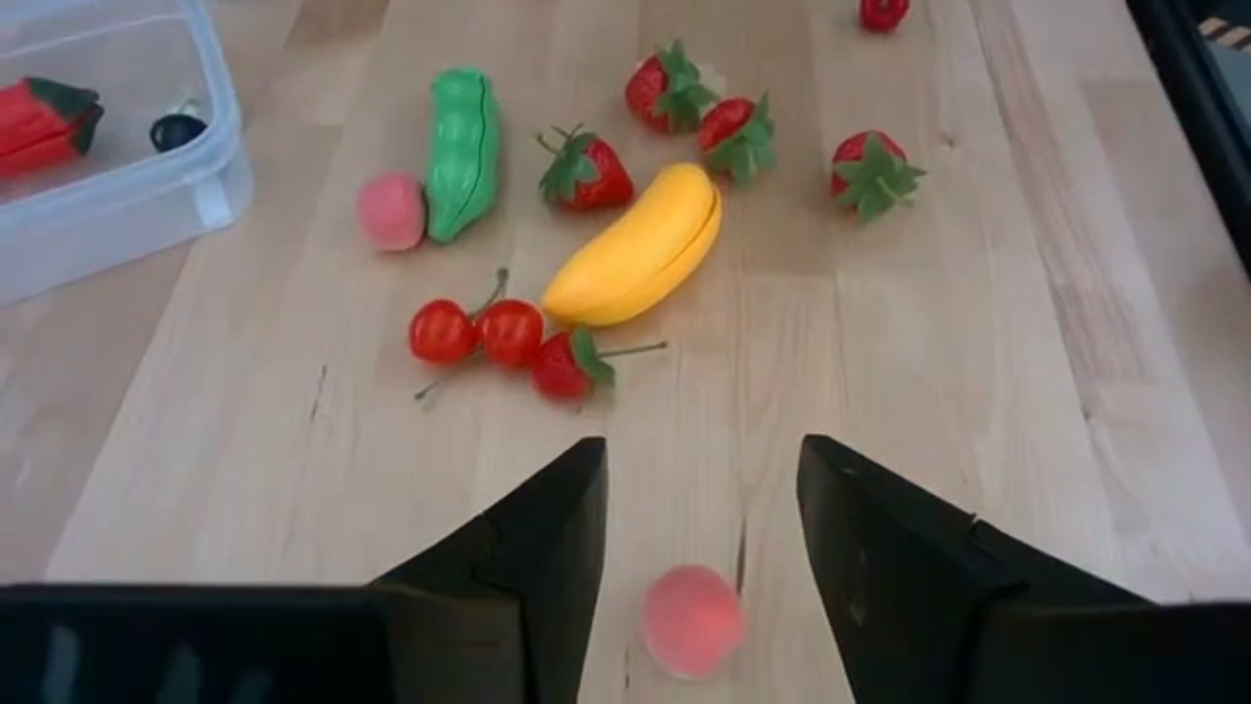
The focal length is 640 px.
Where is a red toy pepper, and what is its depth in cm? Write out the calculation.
Location: (49, 110)
Opposite edges: (51, 81), (51, 165)
Size in pixels = 165 − 81 = 84 px
Real size ≈ 3.6 cm
Depth = focal length × real size / size in pixels = 640 × 3.6 / 84 = 27.4 cm
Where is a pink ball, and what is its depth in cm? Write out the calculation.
Location: (692, 616)
Opposite edges: (654, 585), (726, 657)
Size in pixels = √((726 − 654)² + (657 − 585)²) = 102 px
Real size ≈ 3.0 cm
Depth = focal length × real size / size in pixels = 640 × 3.0 / 102 = 18.8 cm
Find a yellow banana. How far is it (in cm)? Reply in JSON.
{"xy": [632, 264], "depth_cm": 23.9}
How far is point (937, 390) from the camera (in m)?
0.25
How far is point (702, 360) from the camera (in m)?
0.25
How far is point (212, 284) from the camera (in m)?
0.26
